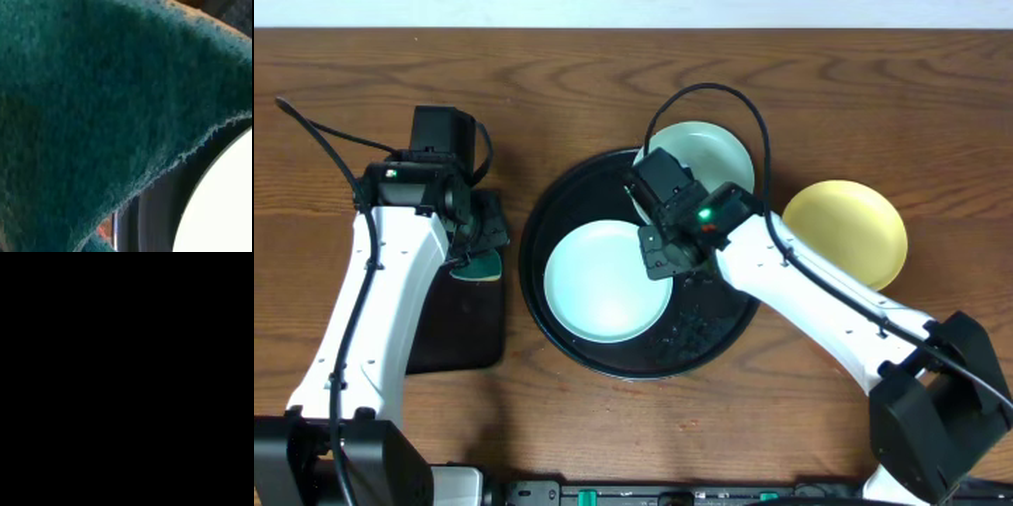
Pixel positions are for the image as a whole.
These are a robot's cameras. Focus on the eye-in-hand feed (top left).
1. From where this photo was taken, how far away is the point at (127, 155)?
~7.7 centimeters.
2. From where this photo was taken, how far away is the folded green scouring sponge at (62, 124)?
~7.1 centimeters.
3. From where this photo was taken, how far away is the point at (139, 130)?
~7.6 centimeters.
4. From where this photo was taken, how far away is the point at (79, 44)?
~7.0 centimeters.
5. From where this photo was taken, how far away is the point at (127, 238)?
~24.5 centimeters.
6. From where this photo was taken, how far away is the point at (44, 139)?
~7.1 centimeters.
